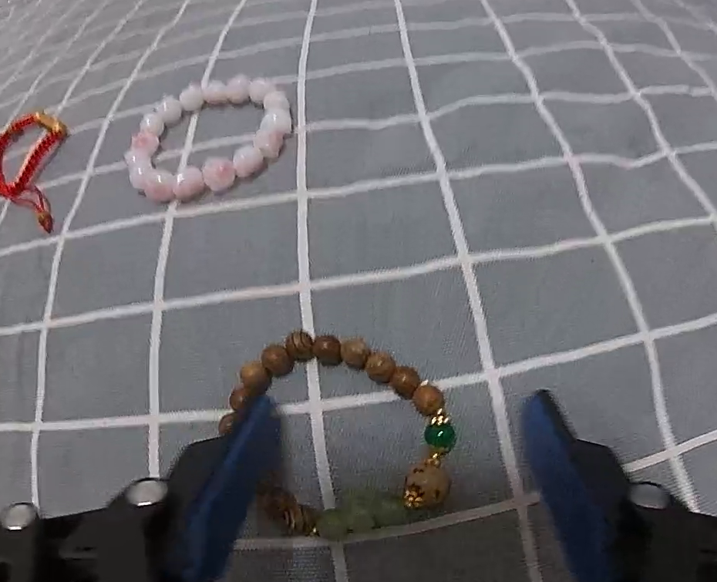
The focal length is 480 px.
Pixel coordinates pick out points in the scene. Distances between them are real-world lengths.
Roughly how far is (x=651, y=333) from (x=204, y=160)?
17.2cm

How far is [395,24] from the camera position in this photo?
0.222 m

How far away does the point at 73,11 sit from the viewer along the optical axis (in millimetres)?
328

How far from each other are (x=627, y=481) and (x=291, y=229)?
123 mm

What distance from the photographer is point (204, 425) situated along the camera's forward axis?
0.127 m

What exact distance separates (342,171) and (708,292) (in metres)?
0.135

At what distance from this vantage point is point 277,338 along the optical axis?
138 millimetres

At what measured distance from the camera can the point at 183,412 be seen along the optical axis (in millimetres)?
129

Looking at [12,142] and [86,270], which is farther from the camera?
[12,142]

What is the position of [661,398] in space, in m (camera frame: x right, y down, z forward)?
(0.087, 0.032, 0.115)

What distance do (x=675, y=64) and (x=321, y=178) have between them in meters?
0.188

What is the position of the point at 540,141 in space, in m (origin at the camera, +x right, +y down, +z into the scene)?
(0.068, -0.057, 0.165)

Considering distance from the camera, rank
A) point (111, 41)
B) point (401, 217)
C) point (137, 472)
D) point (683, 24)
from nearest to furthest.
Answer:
point (137, 472) < point (401, 217) < point (683, 24) < point (111, 41)

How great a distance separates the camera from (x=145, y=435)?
12.7 centimetres

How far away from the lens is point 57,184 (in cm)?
18.2

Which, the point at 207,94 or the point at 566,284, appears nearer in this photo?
the point at 566,284

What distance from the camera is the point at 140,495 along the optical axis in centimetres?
7.3
